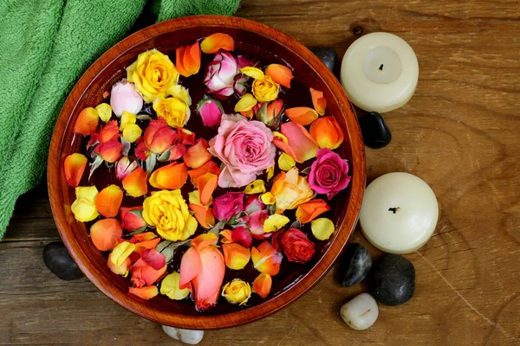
Looking through the camera, the wooden bowl @ (167,44) is about 78.5 cm away.
The camera sees the smooth stone @ (393,279) at a depth of 82.7 cm.
The wooden bowl rim @ (287,293) has a depth from the camera of 76.0 cm.
